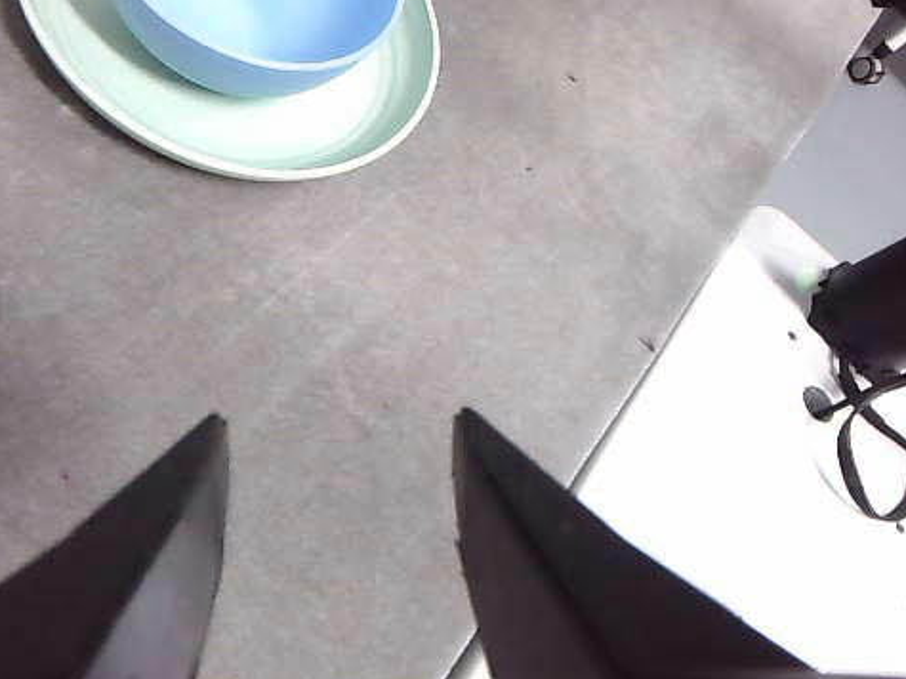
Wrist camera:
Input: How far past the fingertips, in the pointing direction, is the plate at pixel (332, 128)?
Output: Approx. 296 mm
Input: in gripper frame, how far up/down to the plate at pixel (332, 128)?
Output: 28 mm down
